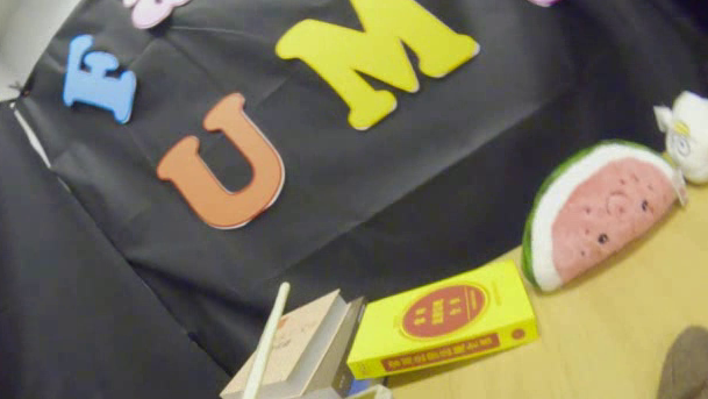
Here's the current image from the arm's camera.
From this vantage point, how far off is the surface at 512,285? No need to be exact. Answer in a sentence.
The z-distance from the camera to the surface at 512,285 is 20 inches.
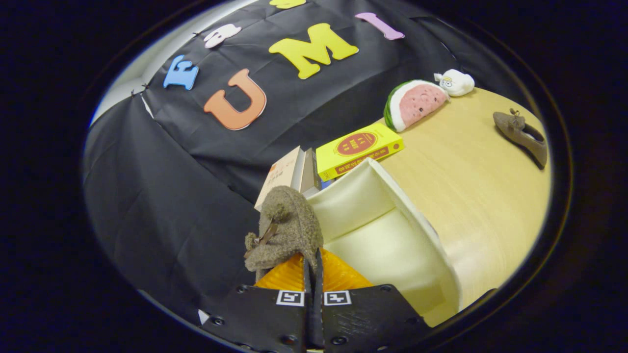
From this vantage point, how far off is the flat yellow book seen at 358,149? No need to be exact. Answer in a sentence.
The z-distance from the camera to the flat yellow book seen at 358,149 is 18 inches.
